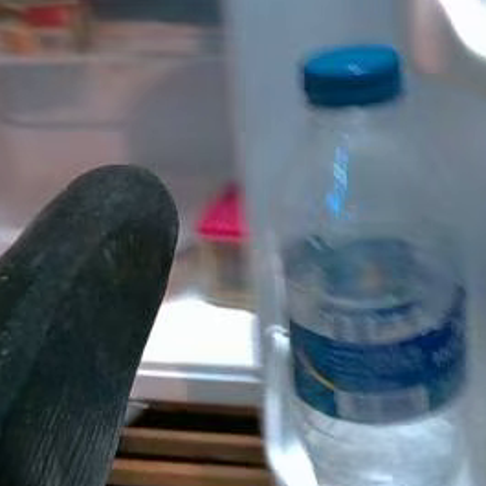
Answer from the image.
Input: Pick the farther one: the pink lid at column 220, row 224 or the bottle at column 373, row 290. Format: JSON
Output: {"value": "pink lid"}
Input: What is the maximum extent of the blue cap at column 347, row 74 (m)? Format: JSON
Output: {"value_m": 0.028}
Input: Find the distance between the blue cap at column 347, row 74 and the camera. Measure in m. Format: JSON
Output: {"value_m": 0.211}
